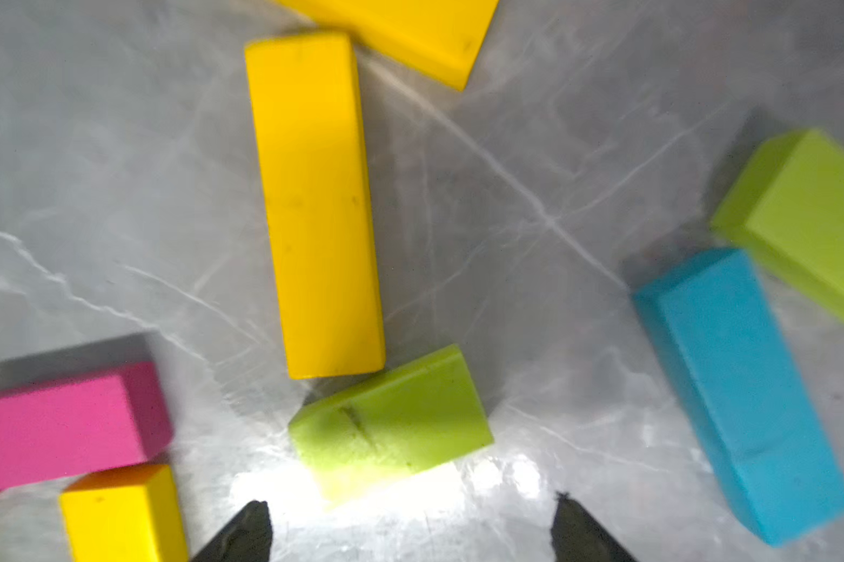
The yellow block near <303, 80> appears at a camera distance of 10.2 cm.
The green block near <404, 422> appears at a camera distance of 11.5 cm.
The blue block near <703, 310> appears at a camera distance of 11.0 cm.
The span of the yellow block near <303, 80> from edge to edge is 3.0 cm.
